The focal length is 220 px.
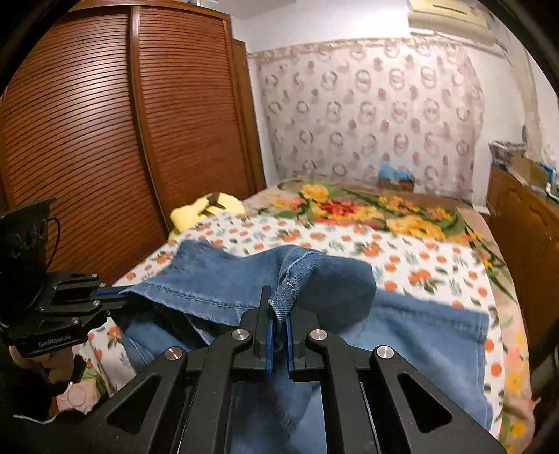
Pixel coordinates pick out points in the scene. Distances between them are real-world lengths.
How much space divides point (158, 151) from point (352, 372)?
3.445 feet

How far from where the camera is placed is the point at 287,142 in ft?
7.05

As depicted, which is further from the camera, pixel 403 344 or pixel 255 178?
pixel 255 178

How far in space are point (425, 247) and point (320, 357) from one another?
42.9cm

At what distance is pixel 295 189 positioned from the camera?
4.582ft

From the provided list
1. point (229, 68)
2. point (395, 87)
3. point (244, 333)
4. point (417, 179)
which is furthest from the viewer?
point (417, 179)

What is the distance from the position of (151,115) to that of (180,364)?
104.3 centimetres

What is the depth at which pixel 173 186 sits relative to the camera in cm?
94.7

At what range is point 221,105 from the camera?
108.8 centimetres

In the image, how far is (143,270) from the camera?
436 millimetres

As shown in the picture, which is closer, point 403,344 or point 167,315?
point 167,315

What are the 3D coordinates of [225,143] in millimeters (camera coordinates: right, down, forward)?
(-304, -559, 1183)

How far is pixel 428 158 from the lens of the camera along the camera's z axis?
60.73 inches

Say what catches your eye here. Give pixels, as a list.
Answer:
- slatted wooden wardrobe (87, 139)
- pants (426, 331)

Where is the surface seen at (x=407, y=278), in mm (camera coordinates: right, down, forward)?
(223, 66, 331)

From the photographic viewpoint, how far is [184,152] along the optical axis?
3.138 feet

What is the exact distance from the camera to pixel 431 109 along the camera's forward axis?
1.31 metres

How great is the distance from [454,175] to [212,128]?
197.1 cm
